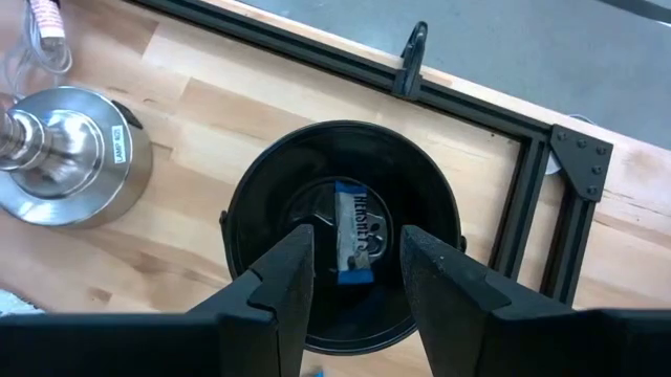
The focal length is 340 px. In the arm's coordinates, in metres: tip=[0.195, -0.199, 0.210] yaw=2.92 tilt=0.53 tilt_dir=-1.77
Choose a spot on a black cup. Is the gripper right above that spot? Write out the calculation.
Black cup: pixel (346, 236)
Spot straight below the gripper: (350, 245)
Error right in the image ~ -0.003 m
Error up in the image ~ 0.009 m
Image right, in the arm's axes = (cos(yaw), sin(yaw)) = (cos(2.92), sin(2.92)) = (-0.976, 0.220)
Image up, in the arm's axes = (-sin(yaw), cos(yaw)) = (-0.220, -0.976)
Move = error right * image right + error up * image up = -0.003 * (-0.976, 0.220) + 0.009 * (-0.220, -0.976) = (0.001, -0.009) m
Target = tip + move = (0.195, -0.199) + (0.001, -0.009) = (0.196, -0.208) m
Distance to move = sqrt(0.001**2 + (-0.009)**2) = 0.009 m
Lined up (within 0.02 m)? 0.009 < 0.02, so yes
